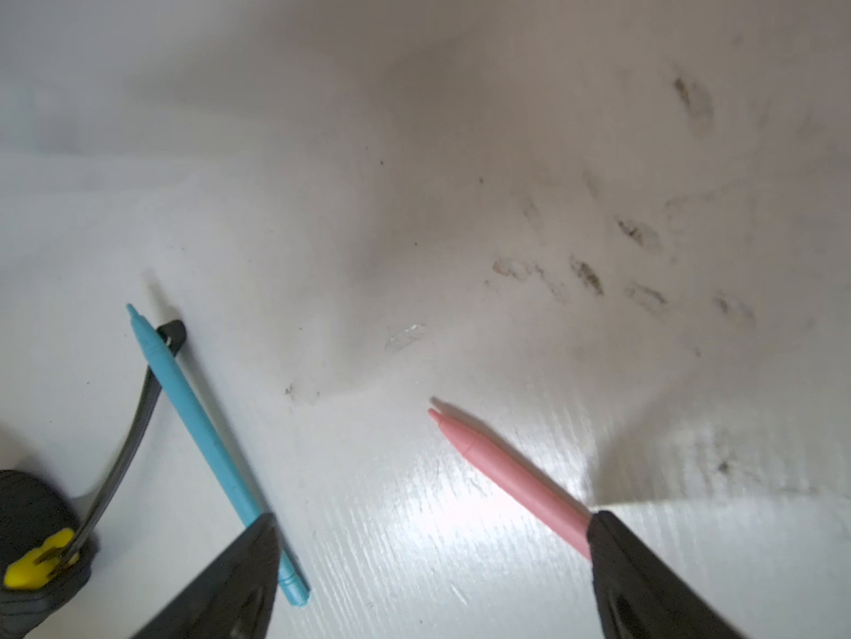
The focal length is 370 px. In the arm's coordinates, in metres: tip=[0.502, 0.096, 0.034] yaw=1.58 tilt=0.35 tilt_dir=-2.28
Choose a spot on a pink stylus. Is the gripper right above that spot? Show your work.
Pink stylus: pixel (511, 471)
Going straight down, the gripper lands at: (445, 489)
Offset right in the image ≈ 0.019 m
Offset up in the image ≈ 0.010 m
Image right, in the arm's axes = (cos(yaw), sin(yaw)) = (cos(1.58), sin(1.58)) = (-0.009, 1.000)
Image up, in the arm's axes = (-sin(yaw), cos(yaw)) = (-1.000, -0.009)
Move = offset right × image right + offset up × image up = 0.019 × (-0.009, 1.000) + 0.010 × (-1.000, -0.009) = (-0.010, 0.019) m
Target = tip + move = (0.502, 0.096) + (-0.010, 0.019) = (0.492, 0.115) m
Length of the move = √((-0.010)² + 0.019²) = 0.021 m
Lined up (within 0.02 m)? 0.021 ≥ 0.02, so no
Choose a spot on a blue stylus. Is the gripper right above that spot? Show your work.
Blue stylus: pixel (202, 424)
Going straight down, the gripper lands at: (445, 489)
Offset right in the image ≈ -0.084 m
Offset up in the image ≈ 0.011 m
Image right, in the arm's axes = (cos(yaw), sin(yaw)) = (cos(1.58), sin(1.58)) = (-0.009, 1.000)
Image up, in the arm's axes = (-sin(yaw), cos(yaw)) = (-1.000, -0.009)
Move = offset right × image right + offset up × image up = -0.084 × (-0.009, 1.000) + 0.011 × (-1.000, -0.009) = (-0.010, -0.084) m
Target = tip + move = (0.502, 0.096) + (-0.010, -0.084) = (0.492, 0.012) m
Length of the move = √((-0.010)² + (-0.084)²) = 0.085 m
Lined up (within 0.02 m)? 0.085 ≥ 0.02, so no
